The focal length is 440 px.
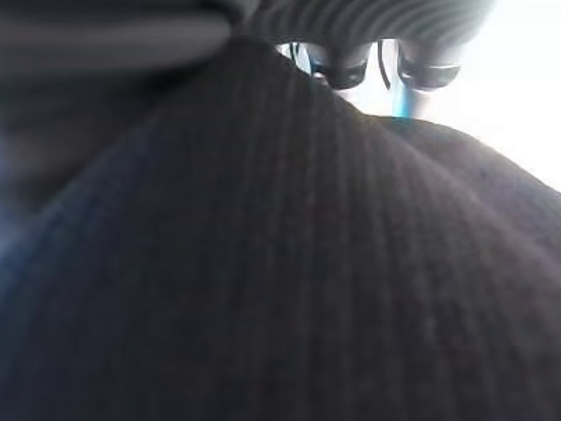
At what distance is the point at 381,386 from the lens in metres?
0.044

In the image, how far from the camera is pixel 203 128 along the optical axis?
0.065 metres

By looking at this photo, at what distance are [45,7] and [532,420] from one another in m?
0.068

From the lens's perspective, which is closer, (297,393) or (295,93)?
(297,393)

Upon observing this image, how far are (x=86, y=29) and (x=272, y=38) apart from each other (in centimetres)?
4.7

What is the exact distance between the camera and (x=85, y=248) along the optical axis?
0.053 metres

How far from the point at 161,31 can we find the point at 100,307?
36 mm

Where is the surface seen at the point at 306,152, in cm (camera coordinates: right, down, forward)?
(0.4, -0.8, 6.4)

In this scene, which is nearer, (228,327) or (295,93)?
(228,327)

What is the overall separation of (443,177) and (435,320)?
0.086 ft

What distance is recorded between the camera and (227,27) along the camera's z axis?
68 mm

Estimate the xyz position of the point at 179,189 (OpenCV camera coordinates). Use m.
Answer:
(-0.013, -0.003, 0.058)

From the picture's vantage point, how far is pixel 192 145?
2.48 inches

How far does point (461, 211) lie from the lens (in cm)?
6.1

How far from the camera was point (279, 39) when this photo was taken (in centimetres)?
9.4

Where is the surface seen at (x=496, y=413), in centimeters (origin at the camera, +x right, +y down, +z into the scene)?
(2.2, 2.1, 4.3)

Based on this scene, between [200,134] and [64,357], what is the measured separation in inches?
1.37

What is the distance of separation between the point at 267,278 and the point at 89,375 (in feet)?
0.070

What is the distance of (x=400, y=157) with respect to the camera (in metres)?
0.067

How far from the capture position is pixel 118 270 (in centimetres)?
5.1

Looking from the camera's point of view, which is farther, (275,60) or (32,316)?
(275,60)
